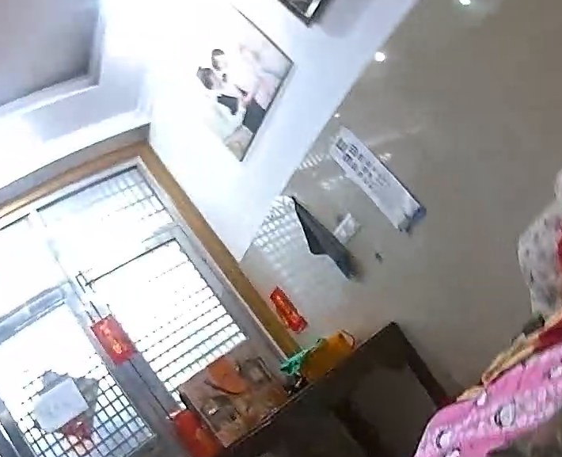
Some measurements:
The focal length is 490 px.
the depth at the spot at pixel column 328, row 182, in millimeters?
2289 millimeters
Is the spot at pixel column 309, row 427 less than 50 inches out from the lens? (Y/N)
N
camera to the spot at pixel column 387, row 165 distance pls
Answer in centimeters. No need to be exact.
199 centimeters
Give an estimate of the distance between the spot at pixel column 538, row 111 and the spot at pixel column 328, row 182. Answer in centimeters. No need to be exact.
108 centimeters
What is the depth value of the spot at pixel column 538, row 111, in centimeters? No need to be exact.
140 centimeters
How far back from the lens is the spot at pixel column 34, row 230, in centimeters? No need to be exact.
285 centimeters
